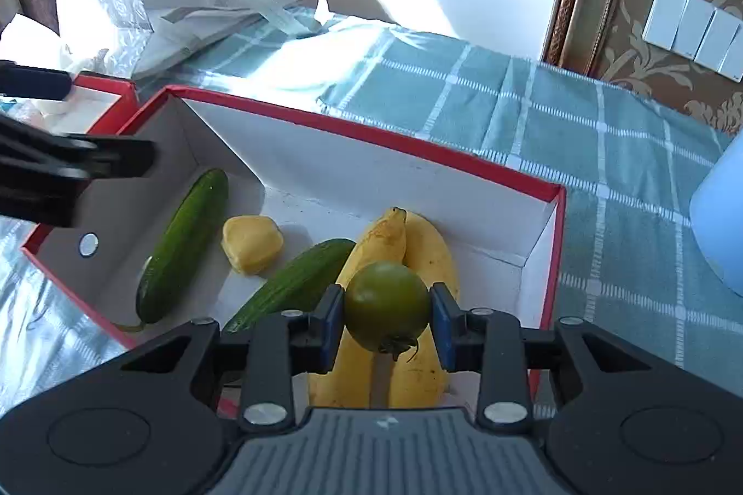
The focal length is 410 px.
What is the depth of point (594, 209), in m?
0.332
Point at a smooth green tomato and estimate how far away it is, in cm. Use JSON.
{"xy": [387, 304], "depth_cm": 12.8}
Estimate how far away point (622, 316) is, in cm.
26.6
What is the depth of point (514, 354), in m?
0.075
